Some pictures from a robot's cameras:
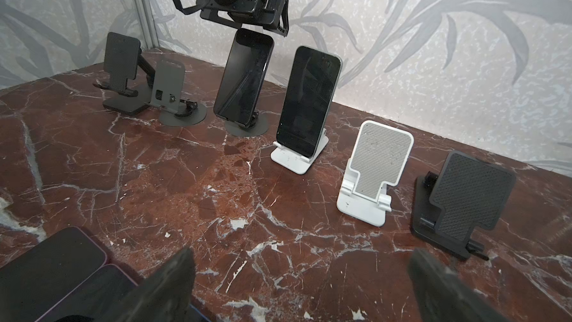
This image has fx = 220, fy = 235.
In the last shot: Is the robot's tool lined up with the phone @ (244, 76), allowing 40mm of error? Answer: Nope
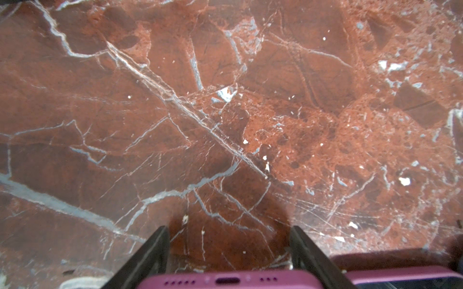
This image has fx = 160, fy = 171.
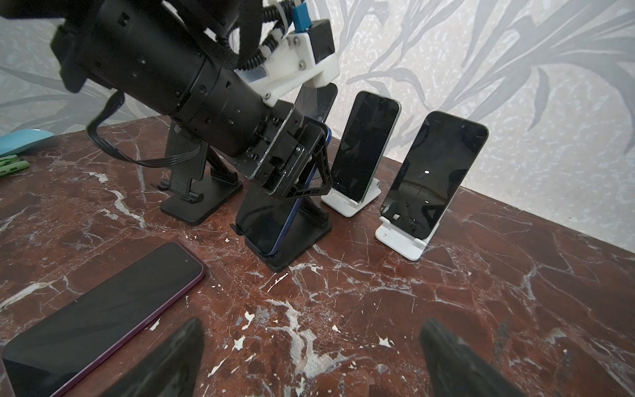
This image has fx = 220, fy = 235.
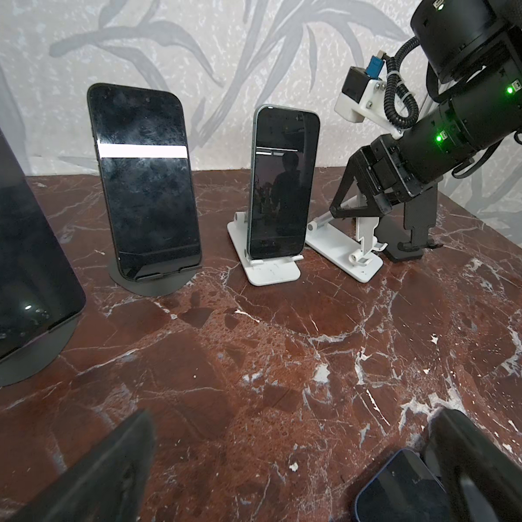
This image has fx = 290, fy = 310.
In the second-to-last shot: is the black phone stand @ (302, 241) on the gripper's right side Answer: Nope
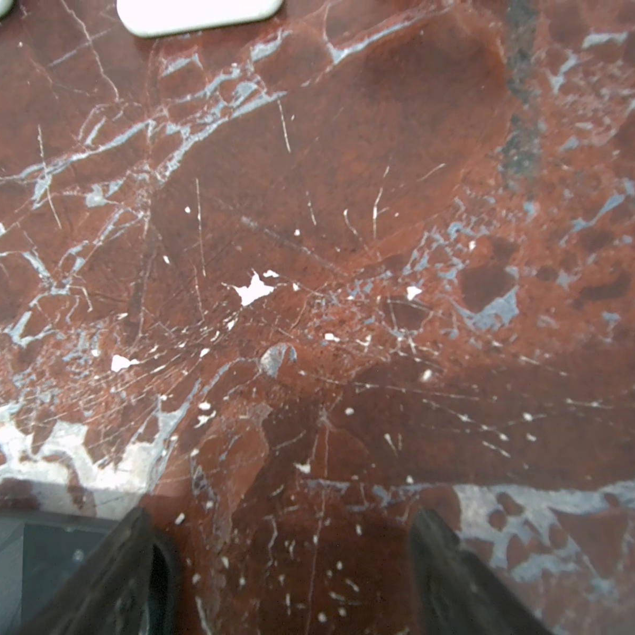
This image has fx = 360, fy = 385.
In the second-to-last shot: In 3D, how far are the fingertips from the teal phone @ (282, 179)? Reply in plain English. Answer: The distance from the fingertips to the teal phone @ (282, 179) is 243mm.
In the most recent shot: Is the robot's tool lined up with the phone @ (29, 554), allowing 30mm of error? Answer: Nope
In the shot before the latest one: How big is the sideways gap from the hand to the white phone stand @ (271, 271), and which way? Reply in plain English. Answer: The side-to-side move that centers the gripper on the white phone stand @ (271, 271) is 27mm left.
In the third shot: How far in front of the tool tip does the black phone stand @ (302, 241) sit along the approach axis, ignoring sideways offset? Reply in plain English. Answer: The axial distance from the jaws to the black phone stand @ (302, 241) is 191mm.
